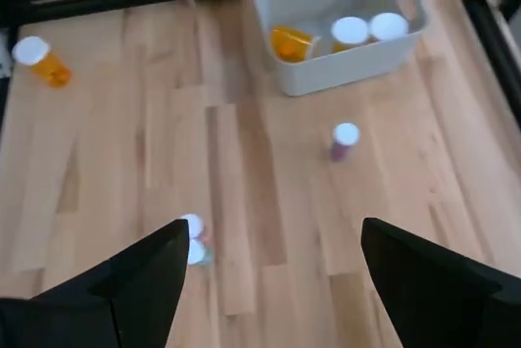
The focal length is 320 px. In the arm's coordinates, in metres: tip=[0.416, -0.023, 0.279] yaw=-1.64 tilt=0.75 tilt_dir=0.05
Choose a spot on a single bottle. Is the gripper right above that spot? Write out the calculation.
Single bottle: pixel (346, 137)
Spot straight below the gripper: (284, 284)
Offset right in the picture ≈ 0.075 m
Offset up in the picture ≈ 0.153 m
Picture right, in the arm's axes = (cos(yaw), sin(yaw)) = (cos(-1.64), sin(-1.64)) = (-0.069, -0.998)
Picture up, in the arm's axes = (-sin(yaw), cos(yaw)) = (0.998, -0.069)
Move = offset right × picture right + offset up × picture up = 0.075 × (-0.069, -0.998) + 0.153 × (0.998, -0.069) = (0.148, -0.085) m
Target = tip + move = (0.416, -0.023) + (0.148, -0.085) = (0.564, -0.108) m
Distance to move = √(0.148² + (-0.085)²) = 0.171 m
Lined up (within 0.02 m)? 0.171 ≥ 0.02, so no
